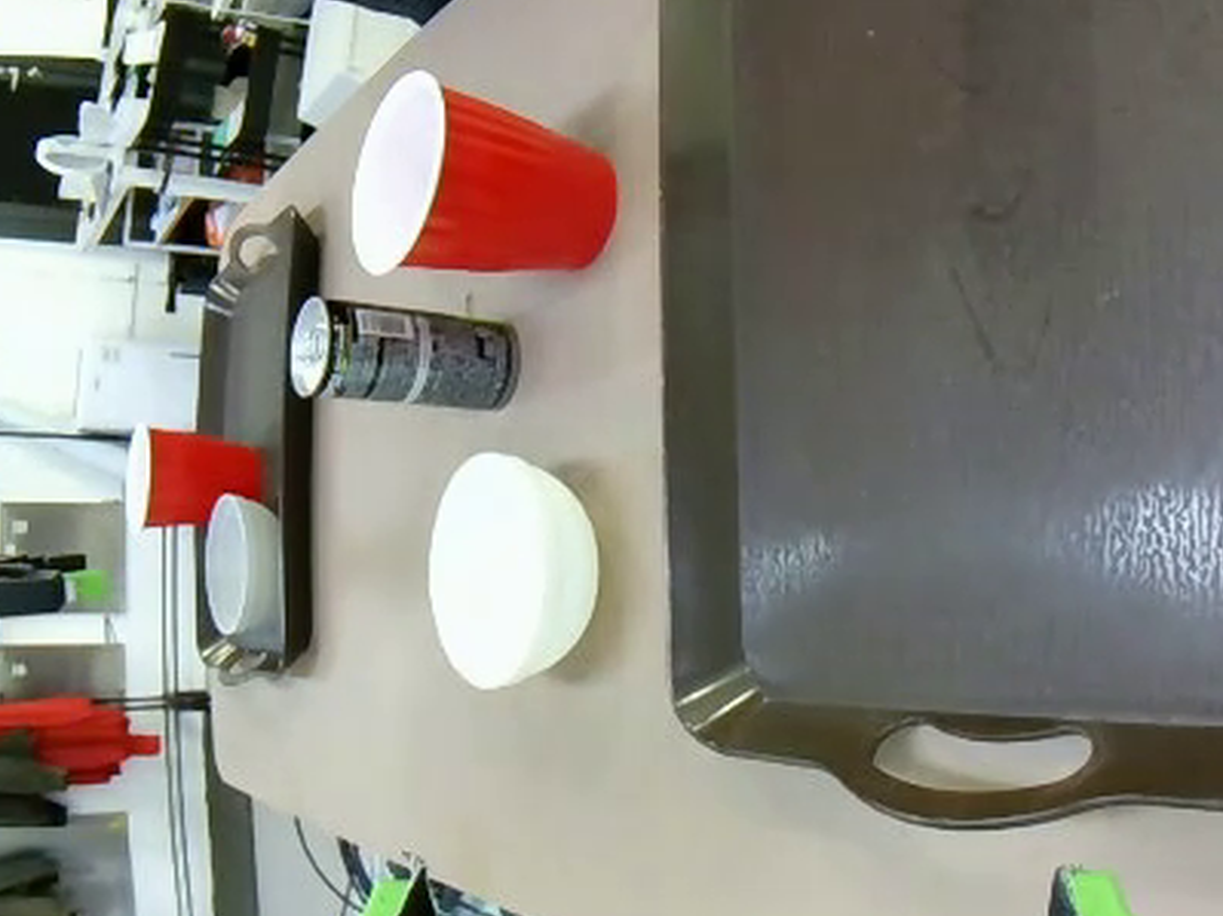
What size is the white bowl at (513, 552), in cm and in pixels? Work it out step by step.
Actual size ~ 10.5 cm
Edges: (513, 458), (513, 684)
Size in pixels = 684 - 458 = 226 px
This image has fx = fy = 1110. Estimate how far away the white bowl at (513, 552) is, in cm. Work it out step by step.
Depth = focal length * actual size / size in pixels = 1110 * 10.5 / 226 = 51.6 cm
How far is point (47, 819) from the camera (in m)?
3.67
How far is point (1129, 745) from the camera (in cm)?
31.5
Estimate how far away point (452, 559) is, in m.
0.55
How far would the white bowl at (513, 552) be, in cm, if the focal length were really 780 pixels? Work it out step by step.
Depth = focal length * actual size / size in pixels = 780 * 10.5 / 226 = 36.2 cm
